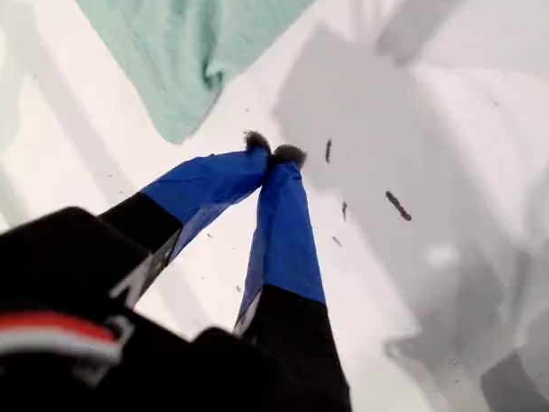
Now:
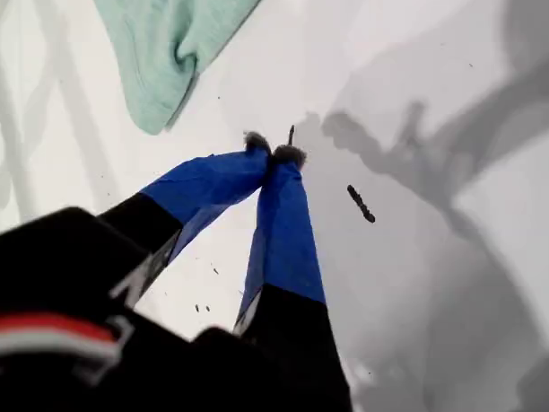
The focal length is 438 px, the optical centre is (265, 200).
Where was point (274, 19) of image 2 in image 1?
[303, 42]
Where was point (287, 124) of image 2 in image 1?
[322, 137]
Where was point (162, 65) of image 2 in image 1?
[190, 84]
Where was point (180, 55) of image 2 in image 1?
[209, 74]
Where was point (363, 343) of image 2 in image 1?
[405, 316]
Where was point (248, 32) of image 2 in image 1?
[275, 52]
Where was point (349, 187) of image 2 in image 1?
[387, 192]
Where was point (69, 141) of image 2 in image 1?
[70, 145]
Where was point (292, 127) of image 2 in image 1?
[329, 141]
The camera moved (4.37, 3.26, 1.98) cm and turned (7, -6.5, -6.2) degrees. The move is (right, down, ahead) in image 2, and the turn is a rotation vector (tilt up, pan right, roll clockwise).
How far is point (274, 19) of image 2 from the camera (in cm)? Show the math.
Match in image 1: (303, 42)
Lens distortion: small
With the camera's turn undone = (303, 42) rotated by (-7, 6.5, 6.2) degrees = (365, 105)
Parallax in x = 365 - 274 = 91 px
Pixels from centre = 365 - 265 = 100 px
Depth = (focal length * move right - pixels from centre * move ahead) / parallax = (438 * 4.37 - 100 * 1.98) / 91 = (1914.06 - 198) / 91 = 1716.06 / 91 = 18.9 cm
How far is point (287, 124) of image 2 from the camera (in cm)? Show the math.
Match in image 1: (322, 137)
Lens distortion: small
With the camera's turn undone = (322, 137) rotated by (-7, 6.5, 6.2) degrees = (376, 199)
Parallax in x = 376 - 287 = 89 px
Pixels from centre = 376 - 265 = 111 px
Depth = (focal length * move right - pixels from centre * move ahead) / parallax = (438 * 4.37 - 111 * 1.98) / 89 = (1914.06 - 219.78) / 89 = 1694.28 / 89 = 19.0 cm
